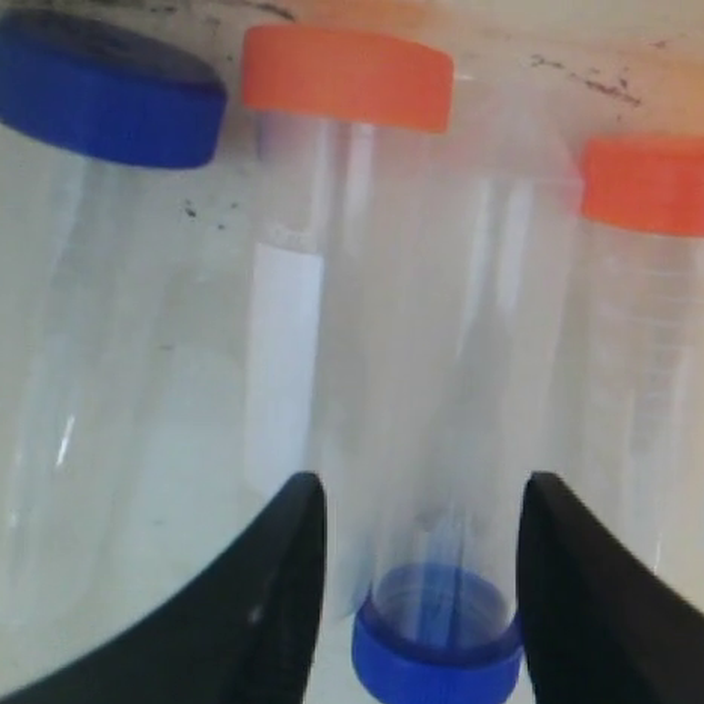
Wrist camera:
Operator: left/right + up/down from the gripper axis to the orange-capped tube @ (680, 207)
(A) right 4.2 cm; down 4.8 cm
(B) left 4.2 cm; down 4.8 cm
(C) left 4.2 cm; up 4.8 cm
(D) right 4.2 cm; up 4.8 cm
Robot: (D)
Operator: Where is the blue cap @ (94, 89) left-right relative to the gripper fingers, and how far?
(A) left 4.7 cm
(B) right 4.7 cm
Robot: (A)
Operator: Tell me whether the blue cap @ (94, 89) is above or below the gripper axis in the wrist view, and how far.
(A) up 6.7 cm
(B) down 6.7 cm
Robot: (A)
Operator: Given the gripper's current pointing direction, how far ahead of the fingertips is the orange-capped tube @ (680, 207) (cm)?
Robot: 2.1 cm.
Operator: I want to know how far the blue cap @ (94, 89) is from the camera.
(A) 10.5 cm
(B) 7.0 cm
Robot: (A)
